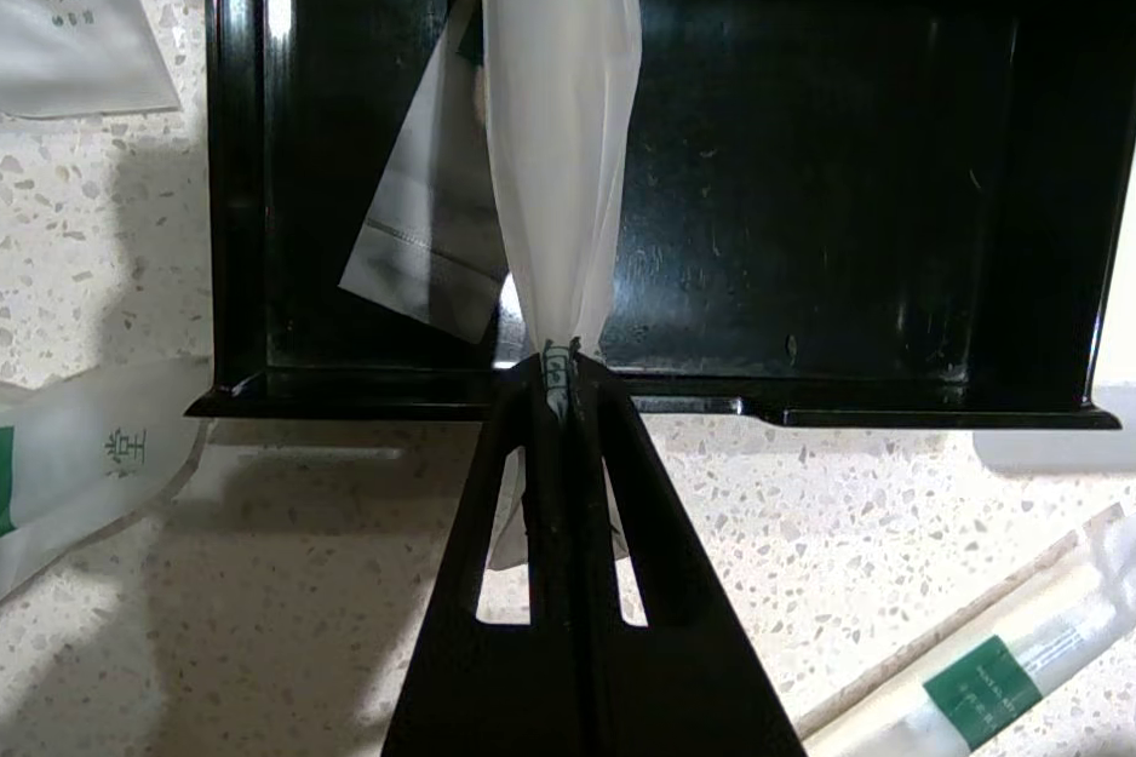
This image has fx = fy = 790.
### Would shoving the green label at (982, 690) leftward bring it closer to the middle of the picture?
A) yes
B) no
A

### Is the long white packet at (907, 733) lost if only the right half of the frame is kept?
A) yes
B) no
B

